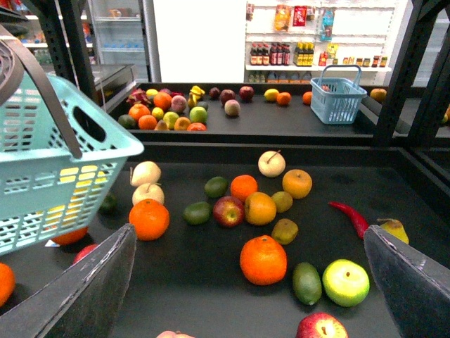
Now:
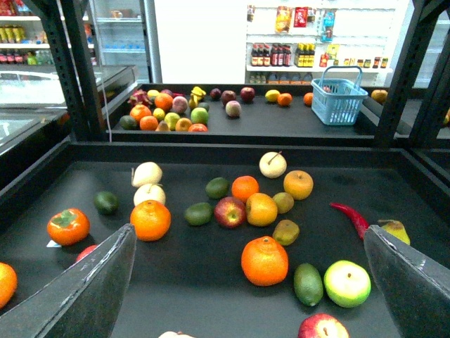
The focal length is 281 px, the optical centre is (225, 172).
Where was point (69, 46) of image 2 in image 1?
[67, 45]
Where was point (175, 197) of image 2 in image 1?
[174, 196]
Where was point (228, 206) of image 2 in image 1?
[226, 205]
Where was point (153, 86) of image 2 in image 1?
[152, 86]
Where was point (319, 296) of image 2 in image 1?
[318, 295]
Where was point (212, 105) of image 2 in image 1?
[211, 105]
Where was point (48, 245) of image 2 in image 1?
[46, 244]
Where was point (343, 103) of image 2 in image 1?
[342, 102]
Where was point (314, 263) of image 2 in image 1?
[313, 262]
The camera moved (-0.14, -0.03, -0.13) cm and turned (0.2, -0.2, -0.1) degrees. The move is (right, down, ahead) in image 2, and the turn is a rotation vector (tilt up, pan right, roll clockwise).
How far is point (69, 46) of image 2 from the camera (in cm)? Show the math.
Same point in image 1: (67, 45)
Lens distortion: small
Without the rotation = (67, 45) rotated by (-0.2, 0.2, 0.1) degrees = (69, 46)
Disparity in x = 69 - 69 = 0 px, too small to triangulate
Estimated depth: about 87.2 cm
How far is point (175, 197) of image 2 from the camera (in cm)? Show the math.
Same point in image 1: (174, 196)
Lens distortion: small
Without the rotation = (174, 196) rotated by (-0.2, 0.2, 0.1) degrees = (175, 197)
Disparity in x = 175 - 175 = 0 px, too small to triangulate
Estimated depth: about 83.1 cm
